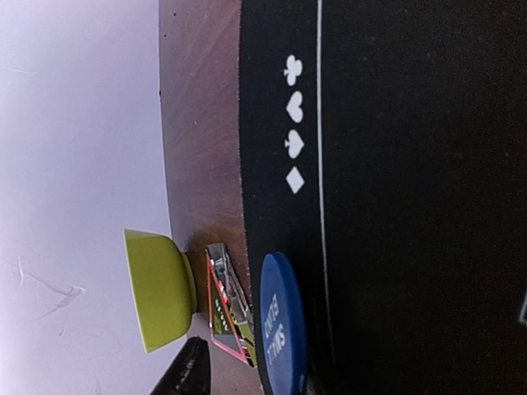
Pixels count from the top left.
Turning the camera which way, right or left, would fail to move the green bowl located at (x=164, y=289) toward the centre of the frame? Right
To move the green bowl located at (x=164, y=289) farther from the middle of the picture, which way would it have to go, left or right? Left
